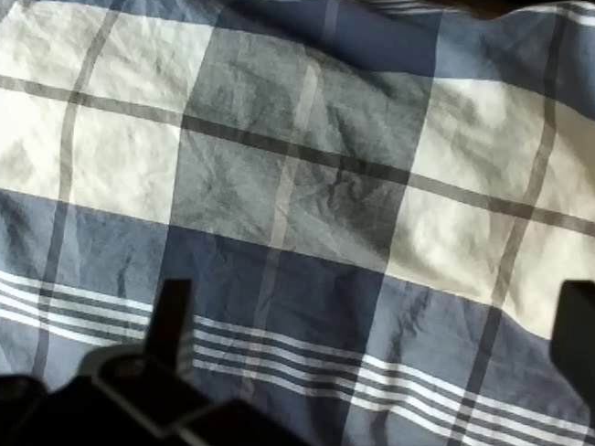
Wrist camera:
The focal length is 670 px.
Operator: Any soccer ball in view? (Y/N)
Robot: N
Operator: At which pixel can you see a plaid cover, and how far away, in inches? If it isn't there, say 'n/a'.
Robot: [292, 129], 17.8 inches
